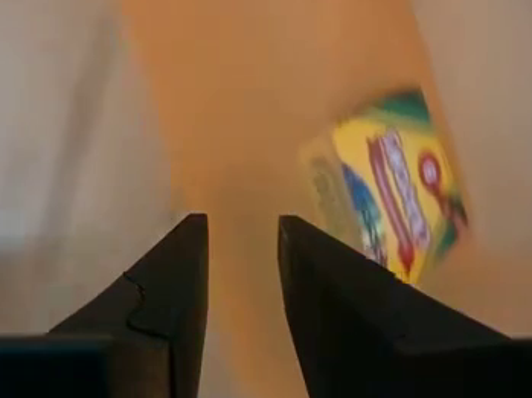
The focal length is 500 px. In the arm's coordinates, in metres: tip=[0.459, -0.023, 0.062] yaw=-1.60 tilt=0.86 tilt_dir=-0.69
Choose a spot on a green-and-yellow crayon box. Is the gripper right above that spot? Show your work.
Green-and-yellow crayon box: at (380, 171)
Where the gripper would land: (147, 250)
Gap right in the picture ≈ 0.112 m
Gap up in the picture ≈ 0.039 m
Picture right, in the arm's axes = (cos(yaw), sin(yaw)) = (cos(-1.60), sin(-1.60)) = (-0.029, -1.000)
Picture up, in the arm's axes = (-sin(yaw), cos(yaw)) = (1.000, -0.029)
Move = gap right × picture right + gap up × picture up = 0.112 × (-0.029, -1.000) + 0.039 × (1.000, -0.029) = (0.036, -0.113) m
New position = tip + move = (0.459, -0.023) + (0.036, -0.113) = (0.495, -0.136) m
Distance to move = √(0.036² + (-0.113)²) = 0.119 m
Lined up (within 0.02 m)? 0.119 ≥ 0.02, so no
